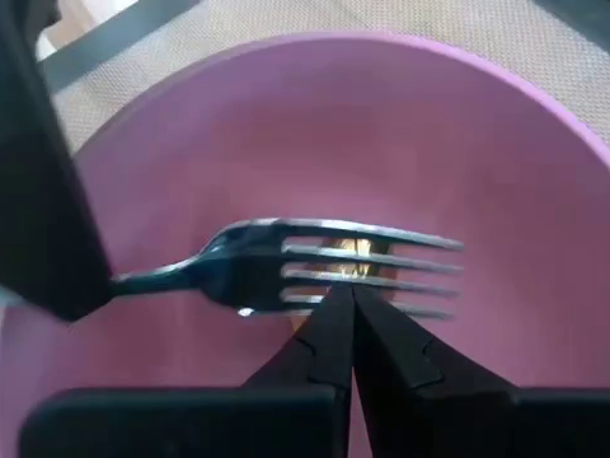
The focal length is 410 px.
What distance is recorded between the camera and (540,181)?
10.7 centimetres

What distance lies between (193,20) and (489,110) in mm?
175

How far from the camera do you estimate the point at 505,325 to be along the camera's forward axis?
0.13 metres

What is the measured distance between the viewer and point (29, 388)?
0.329ft

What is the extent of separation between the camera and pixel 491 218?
0.410 feet

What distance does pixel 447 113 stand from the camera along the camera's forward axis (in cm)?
11.6

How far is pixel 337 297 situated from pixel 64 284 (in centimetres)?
5.7

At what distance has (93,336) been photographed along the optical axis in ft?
0.38

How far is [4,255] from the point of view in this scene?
7.1 centimetres

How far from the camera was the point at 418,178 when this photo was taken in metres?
0.14

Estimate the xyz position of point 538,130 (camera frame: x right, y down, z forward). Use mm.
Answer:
(58, -25, 102)

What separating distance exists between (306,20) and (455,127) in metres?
0.13

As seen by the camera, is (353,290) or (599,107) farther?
(599,107)

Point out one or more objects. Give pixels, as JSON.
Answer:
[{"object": "fork tines", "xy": [383, 258]}]

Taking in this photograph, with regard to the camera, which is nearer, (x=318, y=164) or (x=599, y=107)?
(x=318, y=164)

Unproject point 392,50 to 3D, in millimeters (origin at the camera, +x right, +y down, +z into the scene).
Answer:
(23, -47, 108)

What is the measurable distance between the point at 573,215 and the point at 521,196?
1.5cm

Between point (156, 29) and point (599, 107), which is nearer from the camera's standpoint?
point (599, 107)
